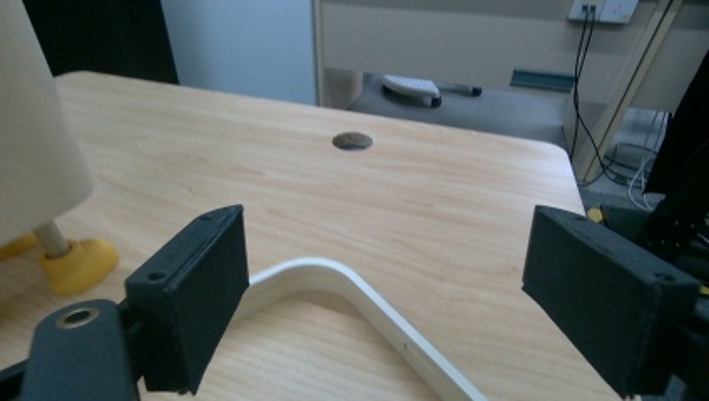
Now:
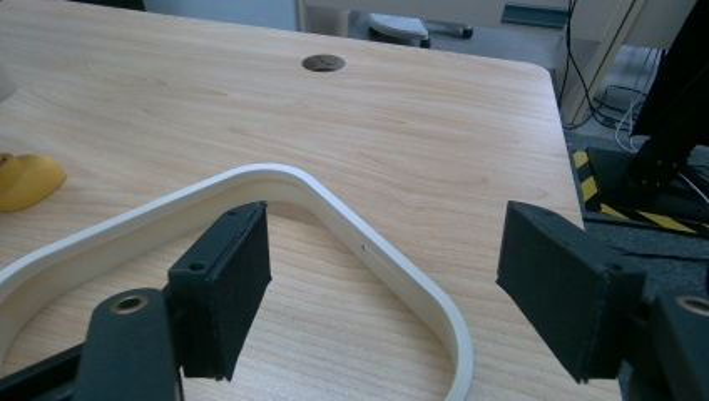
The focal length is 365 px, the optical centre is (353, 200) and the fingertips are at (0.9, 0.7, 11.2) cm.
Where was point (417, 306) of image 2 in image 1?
out of view
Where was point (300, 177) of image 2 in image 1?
[339, 271]
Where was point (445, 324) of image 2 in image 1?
out of view
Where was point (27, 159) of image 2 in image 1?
[88, 244]
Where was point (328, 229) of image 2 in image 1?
[368, 322]
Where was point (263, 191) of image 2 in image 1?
[305, 281]
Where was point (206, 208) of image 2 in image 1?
[257, 300]
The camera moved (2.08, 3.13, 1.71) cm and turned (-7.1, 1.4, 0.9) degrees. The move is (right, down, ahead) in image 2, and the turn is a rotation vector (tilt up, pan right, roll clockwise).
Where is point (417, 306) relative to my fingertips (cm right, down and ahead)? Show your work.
Same point in image 1: out of view, so can't triangulate
Estimated depth ≈ 18.1 cm
Right of the camera = (x - centre x) * depth / focal length = (417 - 353) * 18.1 / 365 = 3.2 cm
Down from the camera = (y - centre y) * depth / focal length = (306 - 200) * 18.1 / 365 = 5.3 cm
From the fingertips = (right, down, depth) - fingertips = (3.2, 5.3, 18.1) - (0.9, 0.7, 11.2) = (2.3, 4.6, 6.9) cm
Between the fingers? no
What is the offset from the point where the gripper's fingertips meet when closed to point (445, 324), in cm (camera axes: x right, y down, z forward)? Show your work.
Same point in image 1: out of view, so can't triangulate
Estimated depth ≈ 15.7 cm
Right of the camera = (x - centre x) * depth / focal length = (445 - 353) * 15.7 / 365 = 4.0 cm
Down from the camera = (y - centre y) * depth / focal length = (324 - 200) * 15.7 / 365 = 5.3 cm
From the fingertips = (right, down, depth) - fingertips = (4.0, 5.3, 15.7) - (0.9, 0.7, 11.2) = (3.1, 4.6, 4.5) cm
Between the fingers? no
